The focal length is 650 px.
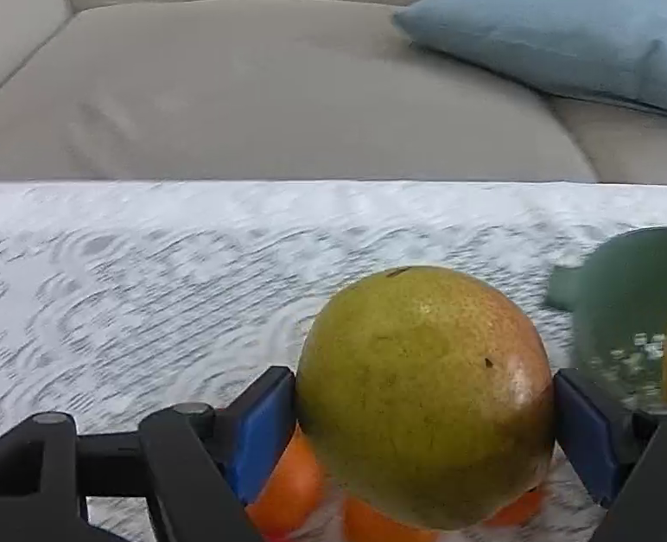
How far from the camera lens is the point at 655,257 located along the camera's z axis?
35.6cm

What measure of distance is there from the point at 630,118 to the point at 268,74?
444mm

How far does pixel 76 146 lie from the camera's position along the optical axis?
59.9 cm

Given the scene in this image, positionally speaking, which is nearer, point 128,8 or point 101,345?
point 101,345

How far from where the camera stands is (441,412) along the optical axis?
0.411ft

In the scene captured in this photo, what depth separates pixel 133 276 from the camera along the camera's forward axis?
436 millimetres

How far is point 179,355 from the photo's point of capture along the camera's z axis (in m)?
0.378

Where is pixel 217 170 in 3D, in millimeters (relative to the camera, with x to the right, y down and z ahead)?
(-106, -89, 574)

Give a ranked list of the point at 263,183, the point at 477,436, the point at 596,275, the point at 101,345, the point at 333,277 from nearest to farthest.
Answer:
1. the point at 477,436
2. the point at 596,275
3. the point at 101,345
4. the point at 333,277
5. the point at 263,183

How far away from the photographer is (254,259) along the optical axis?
0.458 metres

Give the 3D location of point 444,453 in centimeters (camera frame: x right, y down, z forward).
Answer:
(2.2, 3.7, 12.5)

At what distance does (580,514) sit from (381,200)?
1.023 feet

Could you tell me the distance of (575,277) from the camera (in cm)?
31.2

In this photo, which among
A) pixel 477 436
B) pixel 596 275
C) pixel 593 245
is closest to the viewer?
pixel 477 436

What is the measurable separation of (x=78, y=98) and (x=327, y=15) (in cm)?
41.8

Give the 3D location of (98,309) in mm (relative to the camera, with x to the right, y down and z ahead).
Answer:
(-156, 27, 406)

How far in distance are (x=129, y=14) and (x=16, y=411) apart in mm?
802

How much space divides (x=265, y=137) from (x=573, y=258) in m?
0.314

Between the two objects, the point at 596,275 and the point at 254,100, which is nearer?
the point at 596,275

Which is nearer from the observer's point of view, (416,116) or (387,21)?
(416,116)

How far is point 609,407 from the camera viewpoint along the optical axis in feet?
0.365

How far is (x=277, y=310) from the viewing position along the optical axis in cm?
41.5

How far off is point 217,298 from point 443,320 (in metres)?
0.306
